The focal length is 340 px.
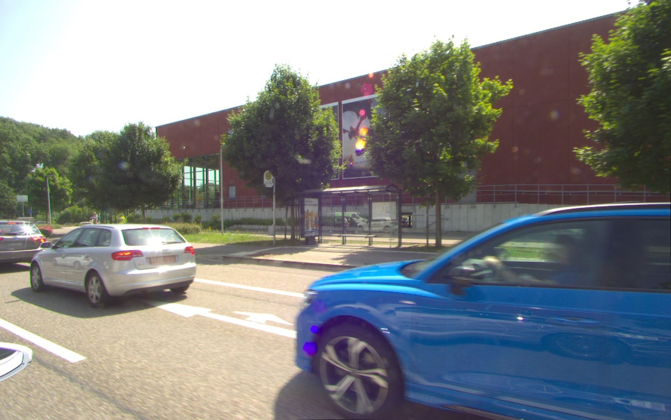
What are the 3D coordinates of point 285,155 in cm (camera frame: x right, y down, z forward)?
(-241, -277, 1631)

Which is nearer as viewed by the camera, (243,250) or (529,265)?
(529,265)

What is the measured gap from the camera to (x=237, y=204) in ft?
111

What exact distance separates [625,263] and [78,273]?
306 inches

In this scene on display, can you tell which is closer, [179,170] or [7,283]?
[7,283]

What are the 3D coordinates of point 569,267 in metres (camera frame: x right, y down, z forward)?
(1.58, 0.33, 2.32)

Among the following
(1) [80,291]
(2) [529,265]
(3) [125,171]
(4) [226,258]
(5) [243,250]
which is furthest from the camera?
(3) [125,171]

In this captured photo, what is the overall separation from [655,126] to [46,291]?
1504 centimetres

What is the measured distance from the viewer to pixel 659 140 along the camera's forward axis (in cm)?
930

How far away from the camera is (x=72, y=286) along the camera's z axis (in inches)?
254

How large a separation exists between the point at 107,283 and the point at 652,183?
13.4 metres

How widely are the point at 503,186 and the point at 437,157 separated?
442 inches

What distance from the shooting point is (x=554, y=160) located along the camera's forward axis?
69.4 ft

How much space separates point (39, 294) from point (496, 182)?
23387 millimetres

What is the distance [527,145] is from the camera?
2188 centimetres

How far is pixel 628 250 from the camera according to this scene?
1.89 metres

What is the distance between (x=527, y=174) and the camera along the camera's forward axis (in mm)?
21906

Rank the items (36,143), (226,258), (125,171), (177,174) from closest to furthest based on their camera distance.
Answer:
(226,258) < (125,171) < (177,174) < (36,143)

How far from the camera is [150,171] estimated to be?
81.9 feet

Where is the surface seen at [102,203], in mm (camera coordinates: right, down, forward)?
(-19744, -1010, 29000)

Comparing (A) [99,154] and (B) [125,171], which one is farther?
(A) [99,154]

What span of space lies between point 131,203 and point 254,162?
15.4 m

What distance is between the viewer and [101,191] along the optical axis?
27.7 metres
